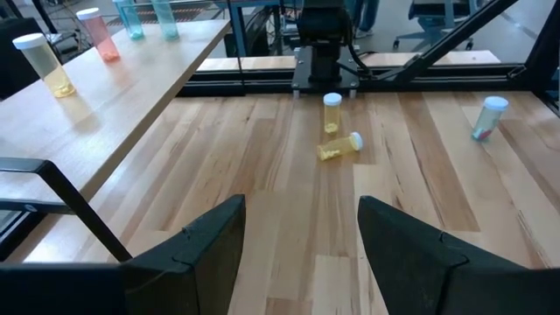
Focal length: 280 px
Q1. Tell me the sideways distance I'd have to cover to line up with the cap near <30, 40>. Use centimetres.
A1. For the cap near <30, 40>: 25.6 cm left.

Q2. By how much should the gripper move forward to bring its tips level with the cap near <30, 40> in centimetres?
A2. About 20.0 cm.

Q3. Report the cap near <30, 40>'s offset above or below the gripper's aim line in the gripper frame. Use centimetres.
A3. Shift 7.1 cm up.

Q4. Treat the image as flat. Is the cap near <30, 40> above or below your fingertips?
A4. In the image, the cap near <30, 40> is above the fingertips.

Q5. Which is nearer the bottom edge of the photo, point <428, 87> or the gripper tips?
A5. The gripper tips are closer to the bottom edge than point <428, 87>.

